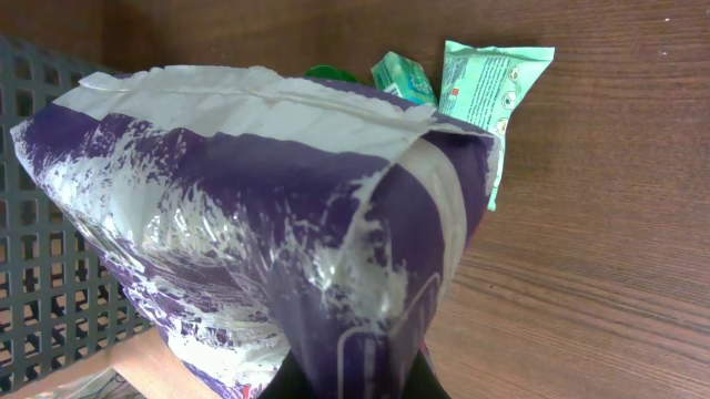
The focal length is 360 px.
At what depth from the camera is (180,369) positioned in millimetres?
617

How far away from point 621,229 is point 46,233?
20.82 inches

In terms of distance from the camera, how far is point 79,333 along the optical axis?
425 millimetres

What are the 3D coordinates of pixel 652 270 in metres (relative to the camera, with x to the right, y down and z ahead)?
(0.208, 0.050, 0.246)

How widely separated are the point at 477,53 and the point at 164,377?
0.724 m

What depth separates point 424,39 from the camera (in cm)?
33.5

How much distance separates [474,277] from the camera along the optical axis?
0.318 meters

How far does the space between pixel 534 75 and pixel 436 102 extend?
3.14 inches

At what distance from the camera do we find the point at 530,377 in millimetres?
294

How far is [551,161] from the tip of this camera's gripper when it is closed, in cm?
24.9

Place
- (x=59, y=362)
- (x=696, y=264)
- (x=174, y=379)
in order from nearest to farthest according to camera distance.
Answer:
(x=696, y=264) → (x=59, y=362) → (x=174, y=379)

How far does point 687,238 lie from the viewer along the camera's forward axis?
235mm

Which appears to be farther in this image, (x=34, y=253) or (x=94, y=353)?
(x=94, y=353)

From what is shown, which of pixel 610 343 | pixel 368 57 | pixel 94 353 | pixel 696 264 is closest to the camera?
pixel 696 264

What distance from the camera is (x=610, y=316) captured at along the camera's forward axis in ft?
0.856

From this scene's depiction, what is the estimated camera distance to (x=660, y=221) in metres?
0.242

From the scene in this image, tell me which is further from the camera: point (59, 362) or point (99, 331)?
point (99, 331)

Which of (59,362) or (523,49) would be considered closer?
(523,49)

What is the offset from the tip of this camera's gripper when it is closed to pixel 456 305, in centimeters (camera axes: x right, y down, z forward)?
(9.6, 6.3, 23.4)

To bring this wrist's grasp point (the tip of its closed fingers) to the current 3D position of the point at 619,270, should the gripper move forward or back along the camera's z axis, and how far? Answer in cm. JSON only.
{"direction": "forward", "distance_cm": 16.2}

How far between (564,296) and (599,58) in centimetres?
17.9

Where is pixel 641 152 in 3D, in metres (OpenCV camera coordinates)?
(0.200, -0.032, 0.246)

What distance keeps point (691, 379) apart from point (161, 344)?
72.0 centimetres

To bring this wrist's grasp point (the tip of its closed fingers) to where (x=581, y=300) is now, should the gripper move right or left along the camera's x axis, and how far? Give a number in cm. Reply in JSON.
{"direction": "right", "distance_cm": 17.5}

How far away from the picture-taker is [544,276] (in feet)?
0.936

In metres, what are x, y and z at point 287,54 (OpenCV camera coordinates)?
(-0.078, -0.175, 0.437)

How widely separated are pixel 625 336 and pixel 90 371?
97.2 centimetres
